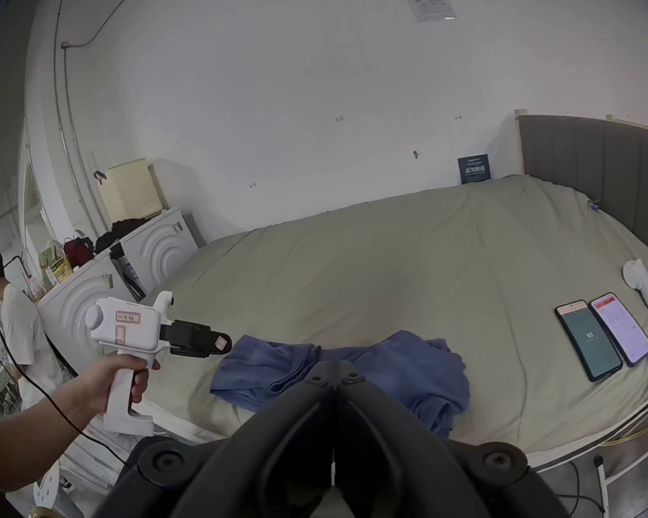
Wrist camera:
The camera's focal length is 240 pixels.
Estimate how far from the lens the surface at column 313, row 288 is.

About 62.9 centimetres from the camera.

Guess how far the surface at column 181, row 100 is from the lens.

122.8 centimetres, roughly.

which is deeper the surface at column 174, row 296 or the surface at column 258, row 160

I'd go with the surface at column 258, row 160.

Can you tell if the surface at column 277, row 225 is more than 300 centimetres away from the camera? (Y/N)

N

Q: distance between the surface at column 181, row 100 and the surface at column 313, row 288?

approx 162.2 centimetres

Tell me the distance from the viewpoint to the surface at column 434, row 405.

22.7 centimetres or so.

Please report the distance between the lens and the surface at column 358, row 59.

It's 94.3 centimetres away.

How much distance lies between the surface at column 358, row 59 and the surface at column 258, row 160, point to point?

~81.0 centimetres

